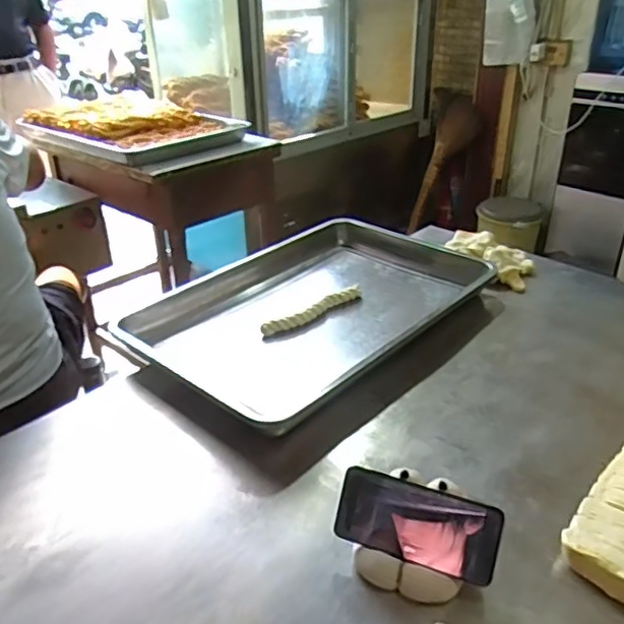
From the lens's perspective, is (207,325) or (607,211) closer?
(207,325)

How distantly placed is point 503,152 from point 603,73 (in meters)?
0.573

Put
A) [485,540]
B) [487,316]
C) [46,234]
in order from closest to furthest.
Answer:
[485,540]
[487,316]
[46,234]

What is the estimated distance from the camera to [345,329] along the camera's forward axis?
3.479 feet

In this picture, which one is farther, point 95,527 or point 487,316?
point 487,316

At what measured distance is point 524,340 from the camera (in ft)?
3.271

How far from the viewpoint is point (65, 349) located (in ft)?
4.056

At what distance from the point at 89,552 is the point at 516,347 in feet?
2.296

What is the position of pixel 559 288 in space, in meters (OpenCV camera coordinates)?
(0.478, -0.046, 1.156)

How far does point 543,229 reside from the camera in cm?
250.3

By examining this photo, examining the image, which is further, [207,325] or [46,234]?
[46,234]

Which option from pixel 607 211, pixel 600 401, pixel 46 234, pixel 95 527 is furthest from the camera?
pixel 607 211

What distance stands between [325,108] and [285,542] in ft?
7.768

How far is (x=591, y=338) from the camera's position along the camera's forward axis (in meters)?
0.971

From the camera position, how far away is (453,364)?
972mm

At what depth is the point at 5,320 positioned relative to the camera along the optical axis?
105.4 cm

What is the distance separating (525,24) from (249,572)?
235.3 cm

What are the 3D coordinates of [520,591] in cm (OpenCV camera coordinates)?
(21.1, 28.2, 60.4)

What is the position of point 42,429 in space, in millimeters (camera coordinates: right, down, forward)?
(-388, 169, 861)

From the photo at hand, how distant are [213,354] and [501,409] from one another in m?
0.467

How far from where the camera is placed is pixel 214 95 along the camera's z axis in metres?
2.780

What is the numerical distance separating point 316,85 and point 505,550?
2251 mm

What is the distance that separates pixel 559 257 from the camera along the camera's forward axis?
8.070 ft
